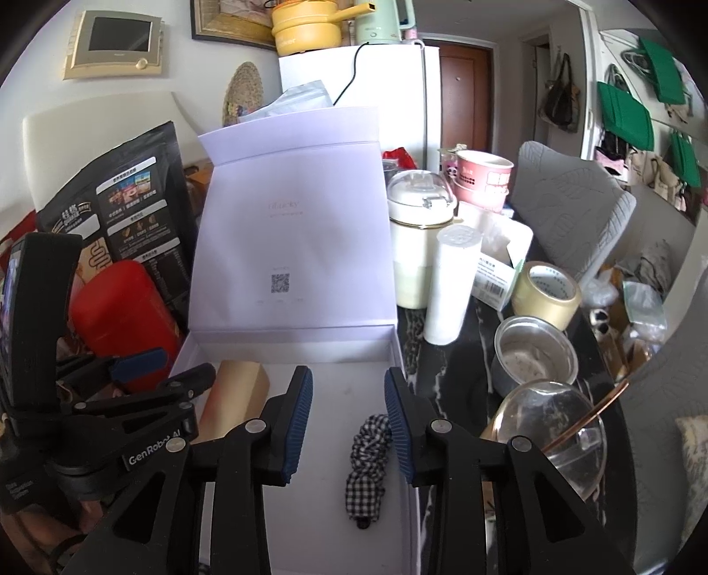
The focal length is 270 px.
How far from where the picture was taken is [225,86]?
517mm

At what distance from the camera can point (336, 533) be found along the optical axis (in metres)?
0.159

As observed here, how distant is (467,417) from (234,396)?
0.221 metres

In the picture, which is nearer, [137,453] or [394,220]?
[137,453]

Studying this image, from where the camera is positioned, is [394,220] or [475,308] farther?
[475,308]

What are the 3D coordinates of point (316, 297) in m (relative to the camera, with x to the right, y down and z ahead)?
(-0.030, -0.004, 0.259)

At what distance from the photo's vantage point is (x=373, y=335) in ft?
0.852

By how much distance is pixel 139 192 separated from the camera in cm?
22.3

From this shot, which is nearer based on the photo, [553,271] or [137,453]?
[137,453]

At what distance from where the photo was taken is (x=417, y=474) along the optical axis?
0.064m

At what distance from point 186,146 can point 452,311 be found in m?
0.589

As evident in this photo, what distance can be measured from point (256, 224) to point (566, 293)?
0.415m

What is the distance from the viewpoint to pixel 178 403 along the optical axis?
110 millimetres

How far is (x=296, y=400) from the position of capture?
0.310 ft

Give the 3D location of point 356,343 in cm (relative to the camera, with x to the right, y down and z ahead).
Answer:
(0.9, 4.1, 26.8)

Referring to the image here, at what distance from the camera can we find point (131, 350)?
19.3cm

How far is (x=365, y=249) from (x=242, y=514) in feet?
0.805

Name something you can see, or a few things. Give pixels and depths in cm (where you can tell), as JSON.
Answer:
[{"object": "black-and-white checked scrunchie", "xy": [367, 469], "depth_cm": 18.0}, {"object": "glass bowl", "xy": [553, 434]}, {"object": "white tube", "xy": [449, 283], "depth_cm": 24.8}, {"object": "flat gold box", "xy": [235, 398], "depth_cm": 21.9}, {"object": "tape roll", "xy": [547, 294], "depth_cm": 27.6}, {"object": "red canister", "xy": [120, 310], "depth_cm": 17.7}]
